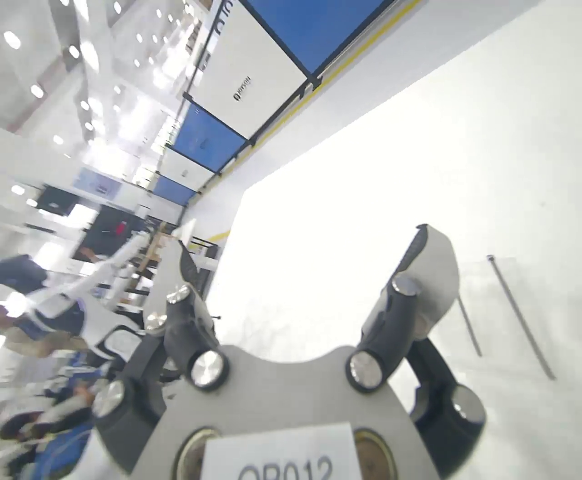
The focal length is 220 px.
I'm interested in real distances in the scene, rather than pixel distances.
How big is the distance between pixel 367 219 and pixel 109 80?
6.94m

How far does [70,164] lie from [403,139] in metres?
6.03

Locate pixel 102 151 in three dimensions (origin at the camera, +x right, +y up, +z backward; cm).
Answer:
(-456.1, 179.8, -477.0)

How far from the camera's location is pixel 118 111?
4810 mm

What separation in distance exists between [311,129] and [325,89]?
483 millimetres

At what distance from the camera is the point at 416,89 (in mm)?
377

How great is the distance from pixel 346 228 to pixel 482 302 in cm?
20.9

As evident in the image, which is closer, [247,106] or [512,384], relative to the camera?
[512,384]

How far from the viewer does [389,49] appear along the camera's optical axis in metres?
1.53

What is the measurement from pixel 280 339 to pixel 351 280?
18.9 centimetres

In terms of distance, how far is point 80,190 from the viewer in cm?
409.7

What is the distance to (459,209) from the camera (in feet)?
0.83

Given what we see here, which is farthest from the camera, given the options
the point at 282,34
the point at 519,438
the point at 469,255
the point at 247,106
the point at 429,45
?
the point at 247,106

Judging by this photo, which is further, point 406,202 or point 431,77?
point 431,77

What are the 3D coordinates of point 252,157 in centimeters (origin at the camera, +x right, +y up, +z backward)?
(-62.5, 105.6, -303.9)

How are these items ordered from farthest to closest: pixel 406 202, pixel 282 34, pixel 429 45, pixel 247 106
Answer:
pixel 247 106
pixel 282 34
pixel 429 45
pixel 406 202

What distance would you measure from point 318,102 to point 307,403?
2.42 meters

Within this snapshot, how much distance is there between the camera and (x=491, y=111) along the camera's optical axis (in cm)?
26.8

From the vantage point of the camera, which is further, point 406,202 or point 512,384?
point 406,202

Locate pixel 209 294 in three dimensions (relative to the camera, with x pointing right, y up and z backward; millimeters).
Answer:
(-308, -242, -739)

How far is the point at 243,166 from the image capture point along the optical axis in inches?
125.06

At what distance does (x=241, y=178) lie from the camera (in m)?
3.08

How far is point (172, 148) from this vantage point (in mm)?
3648
